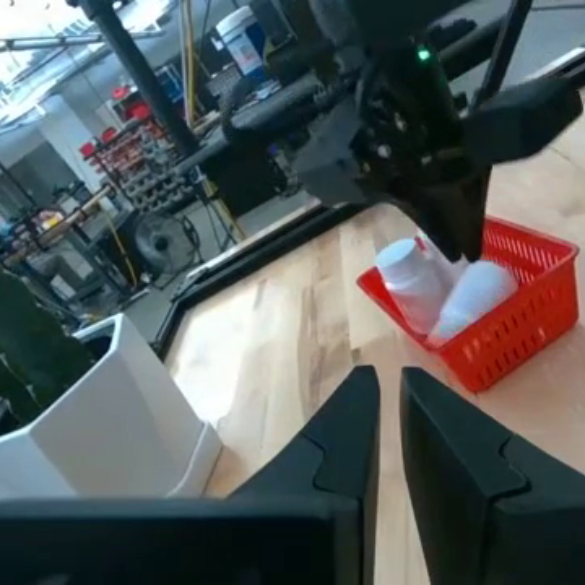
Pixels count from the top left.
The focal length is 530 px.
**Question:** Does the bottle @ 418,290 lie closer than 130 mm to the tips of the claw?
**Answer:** no

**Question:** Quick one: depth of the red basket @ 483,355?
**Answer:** 344 mm

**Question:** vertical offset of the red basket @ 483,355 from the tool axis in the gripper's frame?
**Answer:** down by 98 mm

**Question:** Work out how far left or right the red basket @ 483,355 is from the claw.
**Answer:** right by 82 mm

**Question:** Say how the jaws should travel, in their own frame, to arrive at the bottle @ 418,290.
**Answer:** right by 46 mm, then down by 72 mm, then forward by 271 mm

